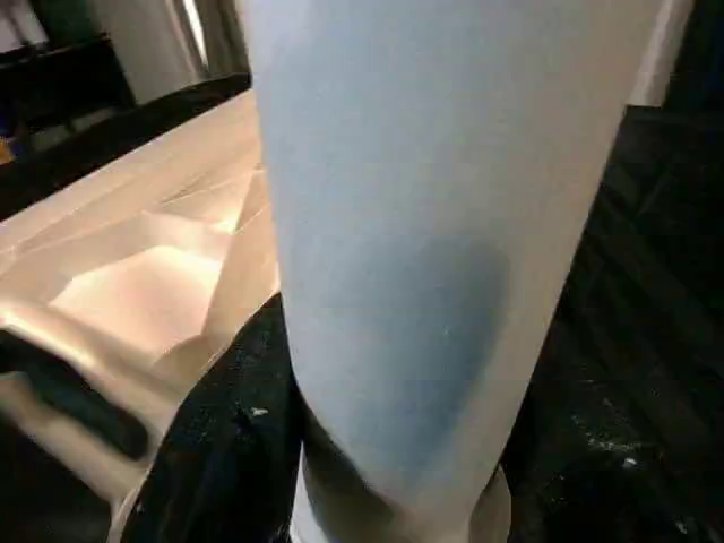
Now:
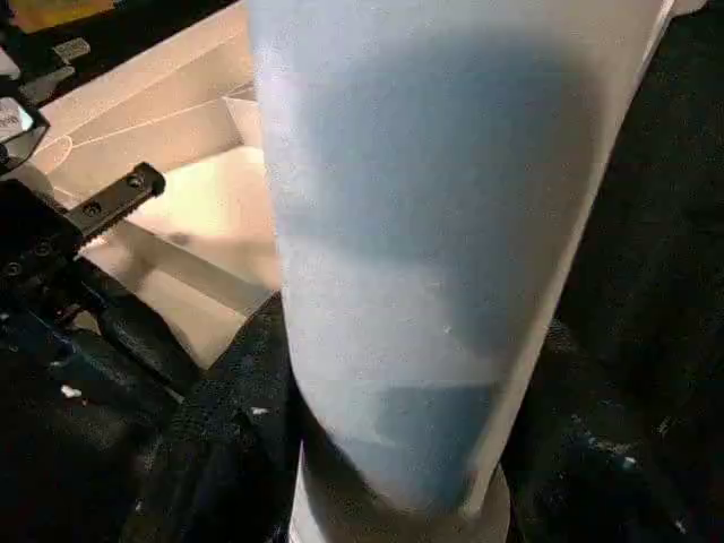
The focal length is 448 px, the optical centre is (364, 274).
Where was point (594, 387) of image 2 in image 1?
on the gripper
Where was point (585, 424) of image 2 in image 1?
on the gripper
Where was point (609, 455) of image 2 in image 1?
on the gripper
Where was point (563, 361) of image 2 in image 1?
on the gripper
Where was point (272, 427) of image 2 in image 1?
on the gripper
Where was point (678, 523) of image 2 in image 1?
on the gripper
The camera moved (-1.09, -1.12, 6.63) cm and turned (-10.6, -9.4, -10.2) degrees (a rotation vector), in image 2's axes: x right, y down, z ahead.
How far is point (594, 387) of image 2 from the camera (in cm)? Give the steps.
Match in image 1: it moves with the camera, so can't triangulate
Depth ~ 6.9 cm
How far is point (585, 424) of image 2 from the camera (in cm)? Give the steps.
Match in image 1: it moves with the camera, so can't triangulate
Depth ~ 6.5 cm
